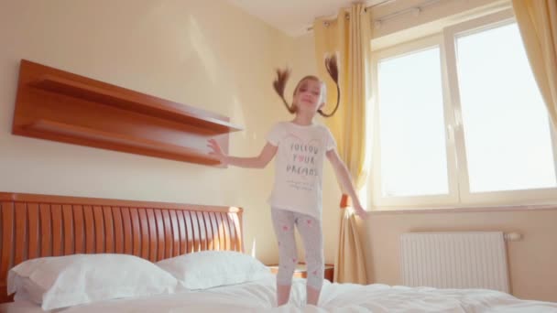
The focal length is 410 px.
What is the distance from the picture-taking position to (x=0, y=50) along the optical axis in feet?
7.00

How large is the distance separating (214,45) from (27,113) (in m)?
1.65

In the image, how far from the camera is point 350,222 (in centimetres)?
325

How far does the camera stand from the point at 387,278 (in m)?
3.17

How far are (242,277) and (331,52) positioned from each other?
2.26 meters

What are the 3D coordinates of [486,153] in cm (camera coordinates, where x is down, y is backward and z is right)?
(-2, -309, 158)

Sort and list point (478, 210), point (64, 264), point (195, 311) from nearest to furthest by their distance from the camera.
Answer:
point (195, 311), point (64, 264), point (478, 210)

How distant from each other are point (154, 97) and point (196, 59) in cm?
62

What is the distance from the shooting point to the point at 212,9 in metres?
3.48

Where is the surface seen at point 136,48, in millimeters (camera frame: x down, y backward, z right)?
(-746, -2799, -973)

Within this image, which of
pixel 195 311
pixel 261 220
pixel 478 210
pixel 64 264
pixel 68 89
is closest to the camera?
pixel 195 311

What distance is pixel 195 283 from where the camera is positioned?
2.08m

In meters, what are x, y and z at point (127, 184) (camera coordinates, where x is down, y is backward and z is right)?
(0.18, -2.60, -0.96)

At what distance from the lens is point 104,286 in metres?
1.74

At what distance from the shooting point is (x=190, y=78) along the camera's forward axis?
315 cm

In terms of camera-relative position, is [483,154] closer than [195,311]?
No

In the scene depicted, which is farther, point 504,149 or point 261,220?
point 261,220

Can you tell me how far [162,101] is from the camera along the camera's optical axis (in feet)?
9.16

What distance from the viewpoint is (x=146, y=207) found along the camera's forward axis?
253 cm

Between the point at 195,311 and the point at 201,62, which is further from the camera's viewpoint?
the point at 201,62

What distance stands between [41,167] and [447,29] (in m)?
3.11

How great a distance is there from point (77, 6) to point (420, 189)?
9.30 feet

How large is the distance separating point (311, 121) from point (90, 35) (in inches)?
63.2
